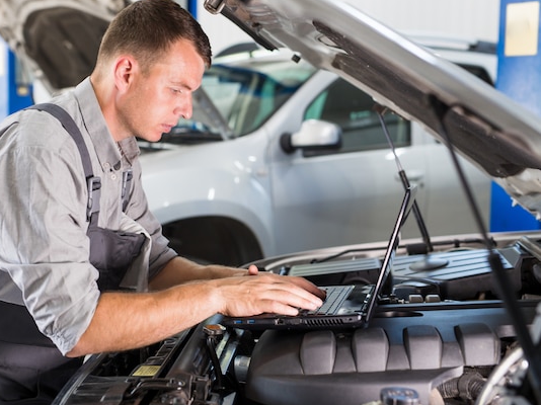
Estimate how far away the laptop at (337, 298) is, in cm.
156.6
